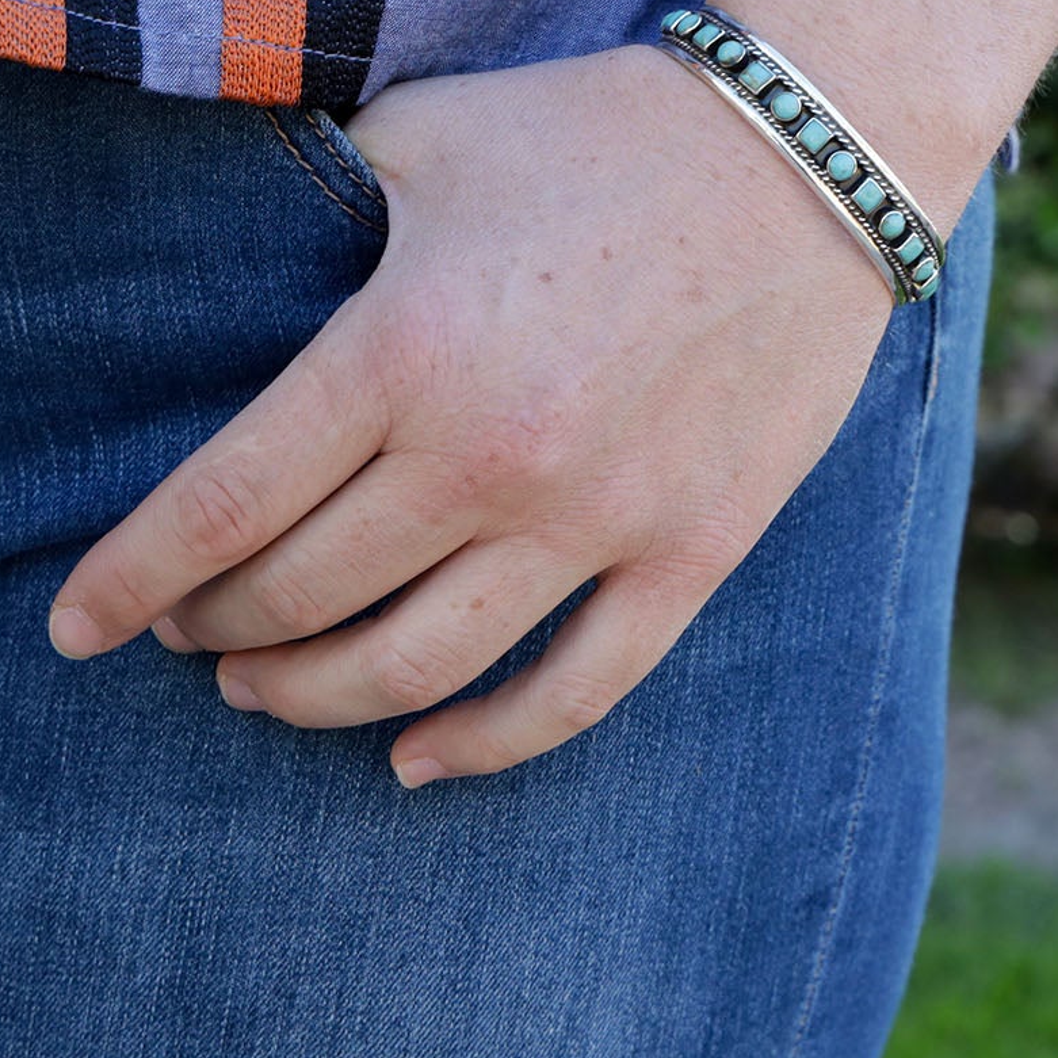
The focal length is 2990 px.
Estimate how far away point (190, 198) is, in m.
0.481
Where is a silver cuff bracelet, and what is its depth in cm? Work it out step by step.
Location: (813, 146)
Edges: (690, 11), (938, 286)
Apparent size = √((938 - 690)² + (286 - 11)²) = 370 px
Real size ≈ 5.9 cm
Distance from the camera = focal length × real size / apparent size = 2990 × 5.9 / 370 = 47.7 cm
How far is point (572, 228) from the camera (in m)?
0.465
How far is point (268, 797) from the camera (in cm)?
47.7
